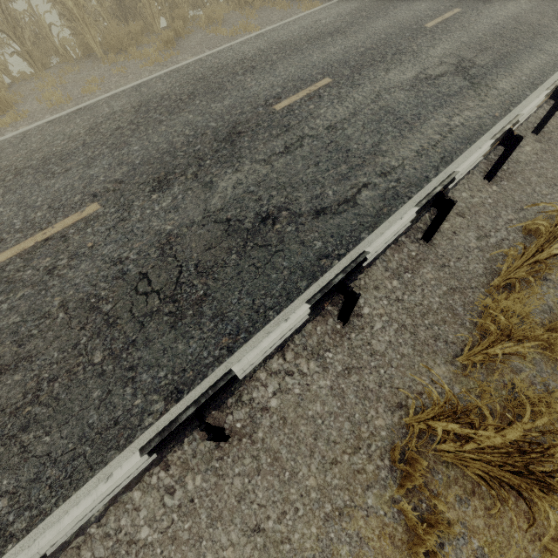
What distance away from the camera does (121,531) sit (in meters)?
2.80

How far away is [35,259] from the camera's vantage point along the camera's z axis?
13.8ft

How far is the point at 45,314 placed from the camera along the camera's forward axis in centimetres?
376

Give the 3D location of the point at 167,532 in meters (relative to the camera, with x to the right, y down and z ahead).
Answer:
(-1.11, 2.54, 2.80)

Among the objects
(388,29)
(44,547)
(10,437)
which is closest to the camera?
(44,547)

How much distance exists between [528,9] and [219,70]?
31.4 feet

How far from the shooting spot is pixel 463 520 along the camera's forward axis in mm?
2777

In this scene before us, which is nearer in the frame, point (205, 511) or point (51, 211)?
point (205, 511)

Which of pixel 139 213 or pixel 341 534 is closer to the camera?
pixel 341 534

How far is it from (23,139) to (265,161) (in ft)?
17.5

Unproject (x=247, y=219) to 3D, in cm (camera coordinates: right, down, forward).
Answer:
(-52, -97, 454)

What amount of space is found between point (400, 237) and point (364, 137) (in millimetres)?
2392

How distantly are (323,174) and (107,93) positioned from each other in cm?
600

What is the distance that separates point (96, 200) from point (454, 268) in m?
5.97

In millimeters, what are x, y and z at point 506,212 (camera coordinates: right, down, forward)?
(3883, -1140, 4770)

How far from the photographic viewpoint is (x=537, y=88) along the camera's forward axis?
21.0 ft

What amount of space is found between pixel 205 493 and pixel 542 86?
10.2 metres

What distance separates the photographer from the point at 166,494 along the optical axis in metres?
2.93

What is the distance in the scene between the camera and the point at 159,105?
6383mm

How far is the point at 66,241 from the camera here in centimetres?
436

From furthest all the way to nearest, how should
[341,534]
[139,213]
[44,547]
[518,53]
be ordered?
[518,53] → [139,213] → [341,534] → [44,547]

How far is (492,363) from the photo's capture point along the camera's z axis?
3525 millimetres

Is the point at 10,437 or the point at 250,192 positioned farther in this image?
the point at 250,192
